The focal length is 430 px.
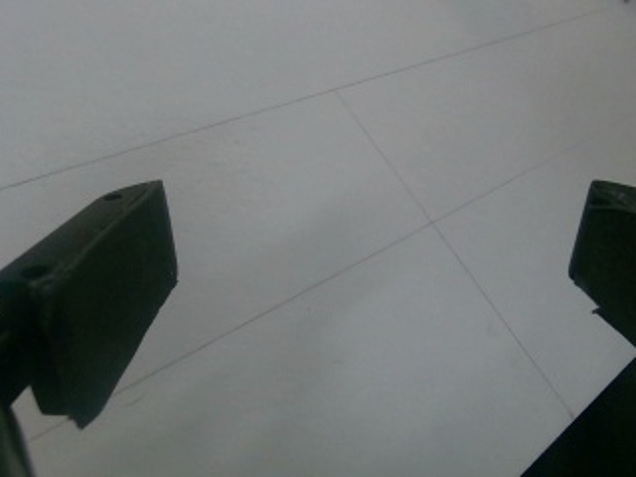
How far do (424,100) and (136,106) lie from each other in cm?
15.5

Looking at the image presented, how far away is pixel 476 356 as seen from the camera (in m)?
0.185

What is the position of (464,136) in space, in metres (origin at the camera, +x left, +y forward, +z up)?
(-0.085, 0.245, 0.059)

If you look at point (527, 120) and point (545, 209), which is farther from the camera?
point (527, 120)

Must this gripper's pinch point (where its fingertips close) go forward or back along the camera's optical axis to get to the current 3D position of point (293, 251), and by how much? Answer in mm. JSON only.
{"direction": "forward", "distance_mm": 82}

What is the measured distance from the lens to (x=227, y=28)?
0.241 metres

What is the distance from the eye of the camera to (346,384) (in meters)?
0.168

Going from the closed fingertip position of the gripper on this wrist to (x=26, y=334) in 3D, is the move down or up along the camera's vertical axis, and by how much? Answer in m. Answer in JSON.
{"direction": "down", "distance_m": 0.018}

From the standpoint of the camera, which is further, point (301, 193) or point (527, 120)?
point (527, 120)

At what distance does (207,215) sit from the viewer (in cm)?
18.8

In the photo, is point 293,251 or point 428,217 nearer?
point 293,251

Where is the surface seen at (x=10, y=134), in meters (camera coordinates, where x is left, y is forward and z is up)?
(0.126, 0.185, 0.043)

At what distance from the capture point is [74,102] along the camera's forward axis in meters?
0.199

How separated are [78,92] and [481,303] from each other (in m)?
0.209

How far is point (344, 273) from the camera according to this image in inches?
7.47

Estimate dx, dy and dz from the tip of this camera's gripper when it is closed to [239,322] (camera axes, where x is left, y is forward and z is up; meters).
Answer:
(0.042, 0.063, -0.037)

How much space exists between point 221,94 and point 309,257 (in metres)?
0.097

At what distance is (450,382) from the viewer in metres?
0.177

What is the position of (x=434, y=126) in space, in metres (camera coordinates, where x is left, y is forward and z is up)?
(-0.067, 0.243, 0.064)

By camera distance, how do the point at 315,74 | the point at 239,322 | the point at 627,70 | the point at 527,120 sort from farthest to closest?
1. the point at 627,70
2. the point at 527,120
3. the point at 315,74
4. the point at 239,322

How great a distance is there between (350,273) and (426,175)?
2.89 inches

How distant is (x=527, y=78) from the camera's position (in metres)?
0.282

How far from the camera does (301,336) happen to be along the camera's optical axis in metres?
0.173

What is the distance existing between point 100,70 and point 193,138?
0.184 feet

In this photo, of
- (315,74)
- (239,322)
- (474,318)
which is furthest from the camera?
(315,74)

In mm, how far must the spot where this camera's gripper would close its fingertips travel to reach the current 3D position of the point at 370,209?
102

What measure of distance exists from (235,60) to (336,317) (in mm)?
147
